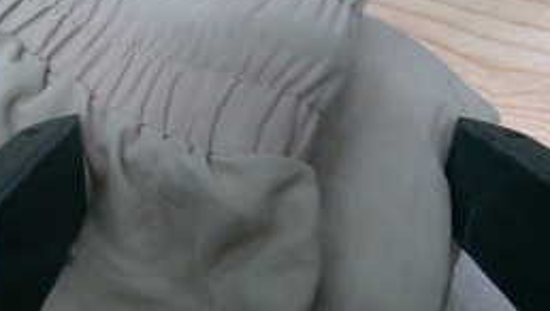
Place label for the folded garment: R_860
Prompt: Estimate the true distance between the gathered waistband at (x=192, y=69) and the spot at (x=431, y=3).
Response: 8.9 centimetres

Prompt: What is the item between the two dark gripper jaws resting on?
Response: It is resting on a light wooden surface.

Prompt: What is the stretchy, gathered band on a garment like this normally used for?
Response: Holding it snugly in place

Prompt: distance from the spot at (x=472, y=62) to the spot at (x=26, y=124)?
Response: 11.9 centimetres

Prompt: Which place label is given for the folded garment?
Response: R_860

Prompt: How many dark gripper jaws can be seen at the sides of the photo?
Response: Two

